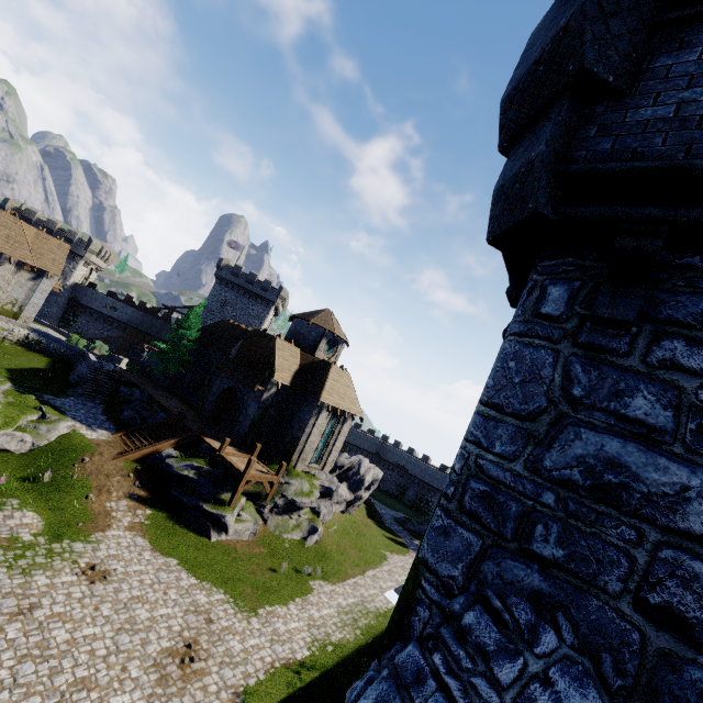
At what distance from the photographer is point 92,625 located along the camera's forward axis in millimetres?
12461

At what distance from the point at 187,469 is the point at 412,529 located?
28463 mm

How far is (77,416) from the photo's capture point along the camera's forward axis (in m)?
24.3

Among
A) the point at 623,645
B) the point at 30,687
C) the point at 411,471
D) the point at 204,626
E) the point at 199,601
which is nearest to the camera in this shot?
the point at 623,645

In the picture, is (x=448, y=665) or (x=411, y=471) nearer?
(x=448, y=665)

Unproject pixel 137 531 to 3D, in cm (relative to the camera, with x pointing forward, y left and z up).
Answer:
(1861, 1131, -951)

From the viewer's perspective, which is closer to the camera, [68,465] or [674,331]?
[674,331]

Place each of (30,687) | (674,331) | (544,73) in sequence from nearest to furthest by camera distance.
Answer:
1. (674,331)
2. (544,73)
3. (30,687)

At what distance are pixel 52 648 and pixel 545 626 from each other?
1565cm

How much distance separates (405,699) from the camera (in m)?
2.74

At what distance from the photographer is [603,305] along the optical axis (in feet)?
10.3

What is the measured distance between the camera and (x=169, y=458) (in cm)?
2288

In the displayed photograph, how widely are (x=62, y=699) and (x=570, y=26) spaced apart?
1788 centimetres

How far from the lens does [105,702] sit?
10.4m

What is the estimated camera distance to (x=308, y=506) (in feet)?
84.4

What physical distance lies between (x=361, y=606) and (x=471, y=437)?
2308 centimetres

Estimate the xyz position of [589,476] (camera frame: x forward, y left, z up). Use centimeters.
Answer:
(293, -198, -104)

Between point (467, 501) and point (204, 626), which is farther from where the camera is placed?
point (204, 626)

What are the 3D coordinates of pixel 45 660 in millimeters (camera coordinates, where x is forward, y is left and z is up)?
(10711, 9322, -9422)

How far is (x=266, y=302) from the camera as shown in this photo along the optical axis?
57062 millimetres

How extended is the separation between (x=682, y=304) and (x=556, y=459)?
5.57 feet

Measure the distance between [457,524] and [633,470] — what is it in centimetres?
151

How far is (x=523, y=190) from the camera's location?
3.66 meters
